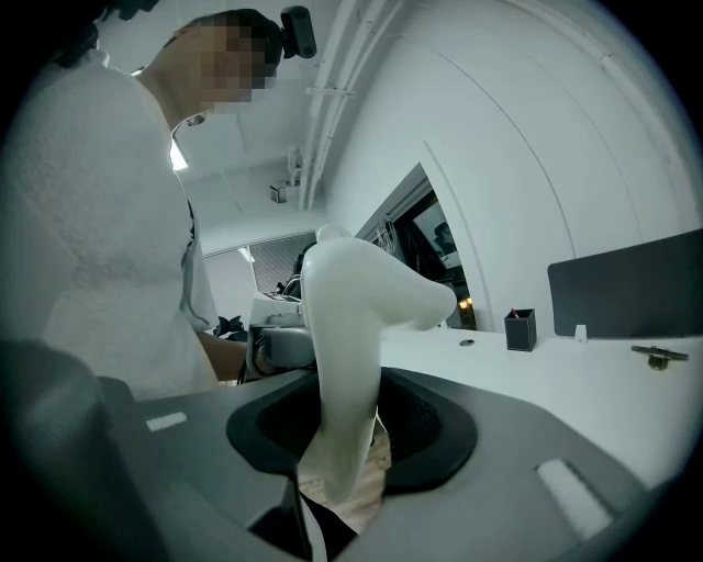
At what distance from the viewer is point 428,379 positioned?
0.246ft

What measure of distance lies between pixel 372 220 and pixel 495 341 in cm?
147.3

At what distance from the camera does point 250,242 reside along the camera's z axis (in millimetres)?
2275

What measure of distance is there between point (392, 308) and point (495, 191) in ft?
2.95

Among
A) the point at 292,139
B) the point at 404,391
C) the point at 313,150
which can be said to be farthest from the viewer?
the point at 292,139

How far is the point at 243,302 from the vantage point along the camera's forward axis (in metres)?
2.18

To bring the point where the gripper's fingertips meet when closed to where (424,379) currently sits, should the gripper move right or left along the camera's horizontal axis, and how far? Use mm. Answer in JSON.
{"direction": "right", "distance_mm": 45}

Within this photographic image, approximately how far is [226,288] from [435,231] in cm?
279.5

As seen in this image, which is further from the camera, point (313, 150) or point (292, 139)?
point (292, 139)

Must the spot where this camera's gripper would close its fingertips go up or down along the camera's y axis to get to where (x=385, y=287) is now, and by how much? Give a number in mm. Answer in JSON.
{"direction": "up", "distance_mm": 51}

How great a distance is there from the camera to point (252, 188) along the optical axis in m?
2.25

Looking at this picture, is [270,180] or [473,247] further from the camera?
[270,180]

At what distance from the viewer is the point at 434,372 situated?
0.49 metres

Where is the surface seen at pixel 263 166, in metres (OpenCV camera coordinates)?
(-1.508, -1.987, 2.240)

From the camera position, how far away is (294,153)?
5.703 feet

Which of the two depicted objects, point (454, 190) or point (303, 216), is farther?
point (303, 216)

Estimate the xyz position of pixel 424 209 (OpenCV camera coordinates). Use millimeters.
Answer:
(659, -688, 1371)

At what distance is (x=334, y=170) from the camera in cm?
201.6

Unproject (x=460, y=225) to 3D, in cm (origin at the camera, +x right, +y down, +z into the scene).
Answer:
(57.7, -31.2, 76.4)

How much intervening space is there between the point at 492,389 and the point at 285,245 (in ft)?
8.98

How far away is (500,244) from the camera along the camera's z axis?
0.61m

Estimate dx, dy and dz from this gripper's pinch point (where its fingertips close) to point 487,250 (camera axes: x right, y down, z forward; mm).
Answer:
(679, -219, 579)

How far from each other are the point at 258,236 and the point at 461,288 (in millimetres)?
2700

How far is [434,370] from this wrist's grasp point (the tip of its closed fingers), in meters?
0.56

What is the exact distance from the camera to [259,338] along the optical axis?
0.520 ft

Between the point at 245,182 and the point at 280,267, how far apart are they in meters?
1.60

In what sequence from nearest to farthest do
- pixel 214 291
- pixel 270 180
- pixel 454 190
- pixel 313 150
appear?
pixel 454 190
pixel 313 150
pixel 214 291
pixel 270 180
